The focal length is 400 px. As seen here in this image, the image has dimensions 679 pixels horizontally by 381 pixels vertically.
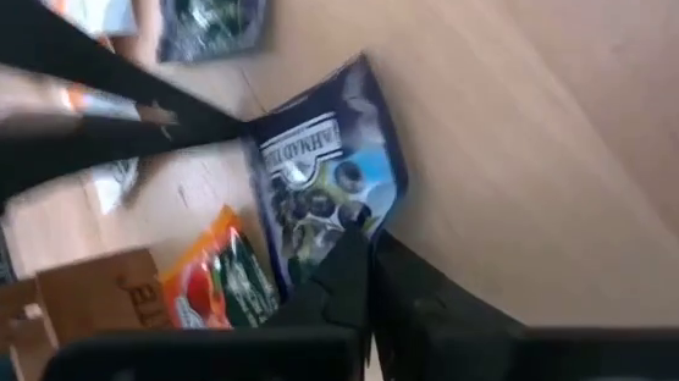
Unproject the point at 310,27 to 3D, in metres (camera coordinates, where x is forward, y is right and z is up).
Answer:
(0.114, -0.008, 0.048)

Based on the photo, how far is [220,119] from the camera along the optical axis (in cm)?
12.8

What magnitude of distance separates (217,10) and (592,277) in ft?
0.438

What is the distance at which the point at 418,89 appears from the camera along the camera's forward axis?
9.6 cm

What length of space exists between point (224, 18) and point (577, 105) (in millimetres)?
111

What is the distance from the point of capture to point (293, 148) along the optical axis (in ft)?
0.389

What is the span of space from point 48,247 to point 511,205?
35.3 centimetres

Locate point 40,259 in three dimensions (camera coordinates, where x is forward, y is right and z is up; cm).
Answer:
(32.7, -25.7, -5.9)

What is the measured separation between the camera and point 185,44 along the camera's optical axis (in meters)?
0.149

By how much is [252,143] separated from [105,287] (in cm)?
10.4

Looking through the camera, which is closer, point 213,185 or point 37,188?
point 37,188

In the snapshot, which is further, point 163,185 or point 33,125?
point 163,185

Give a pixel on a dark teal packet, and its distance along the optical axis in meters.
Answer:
[325, 186], 0.112 meters

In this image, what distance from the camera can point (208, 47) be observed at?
0.462ft

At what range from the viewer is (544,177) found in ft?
0.269

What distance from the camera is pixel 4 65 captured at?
0.087 m

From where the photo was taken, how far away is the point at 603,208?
0.250ft
